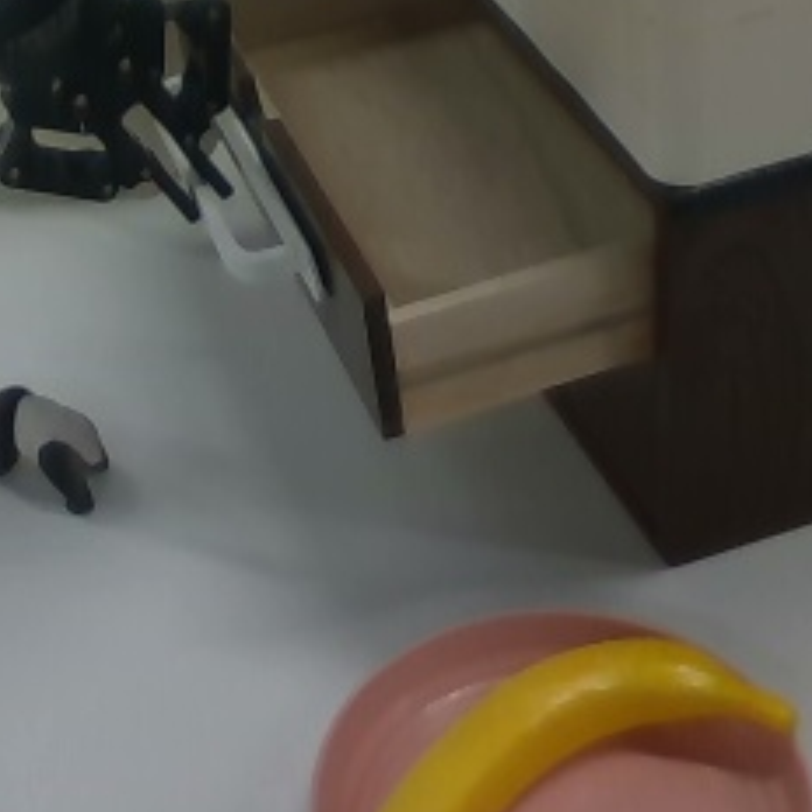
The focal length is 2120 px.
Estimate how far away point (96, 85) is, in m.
0.936
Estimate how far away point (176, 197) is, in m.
0.982
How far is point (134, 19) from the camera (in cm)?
92.6
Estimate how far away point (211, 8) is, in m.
0.936
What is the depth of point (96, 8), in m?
0.892
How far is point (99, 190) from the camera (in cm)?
96.3
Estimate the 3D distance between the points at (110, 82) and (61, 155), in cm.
4.8
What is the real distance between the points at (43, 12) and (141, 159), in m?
0.112
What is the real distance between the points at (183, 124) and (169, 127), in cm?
0.7
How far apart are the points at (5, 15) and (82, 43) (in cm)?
3.7
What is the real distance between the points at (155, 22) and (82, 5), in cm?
5.4
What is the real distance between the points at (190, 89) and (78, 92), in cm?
6.7
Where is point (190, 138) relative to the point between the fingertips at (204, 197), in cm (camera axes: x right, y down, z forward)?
-0.7, -2.8, -3.6
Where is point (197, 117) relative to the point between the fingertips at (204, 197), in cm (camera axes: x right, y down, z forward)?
-0.4, -3.8, -3.4
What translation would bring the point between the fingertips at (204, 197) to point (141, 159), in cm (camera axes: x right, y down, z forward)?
-2.9, -1.9, -3.9
